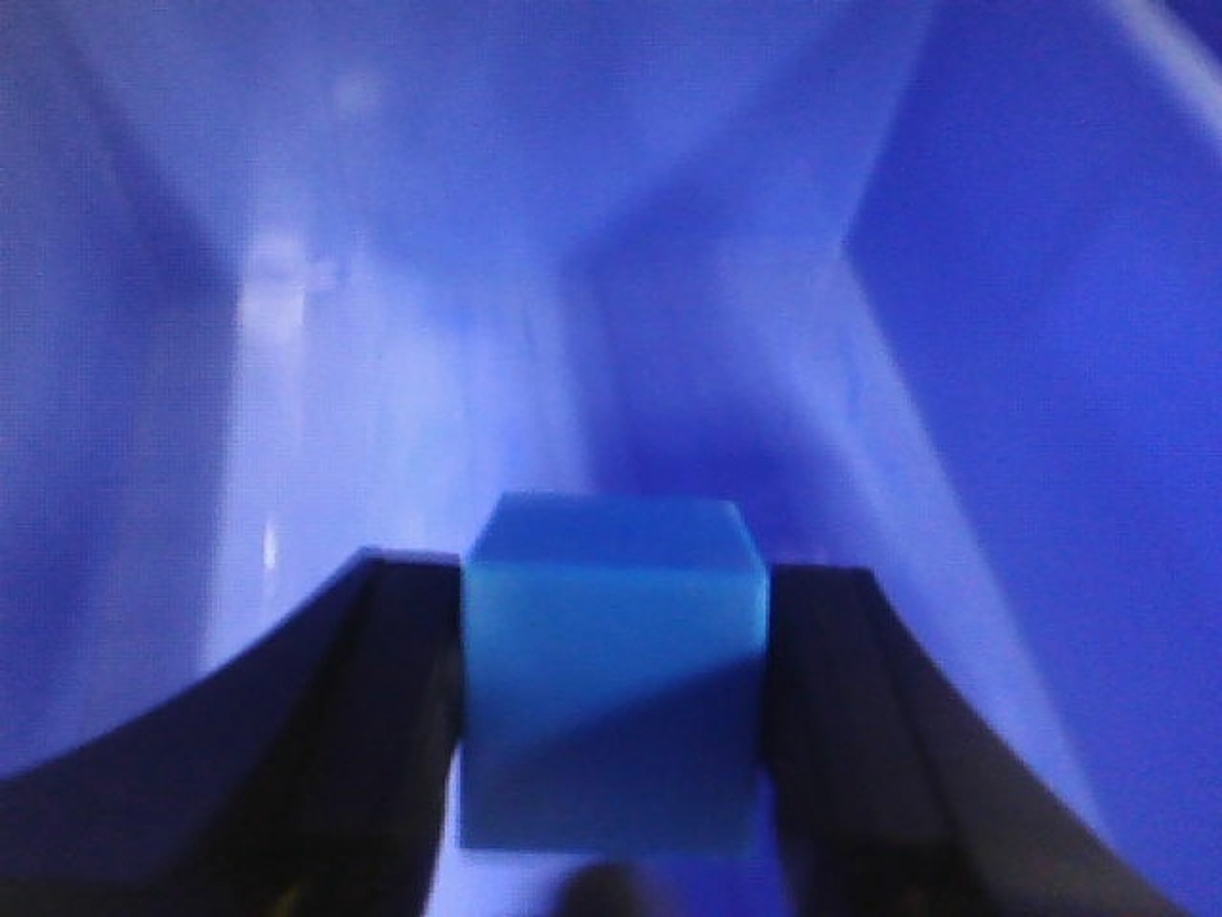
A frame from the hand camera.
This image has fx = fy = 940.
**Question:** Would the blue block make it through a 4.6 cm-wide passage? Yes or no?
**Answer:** yes

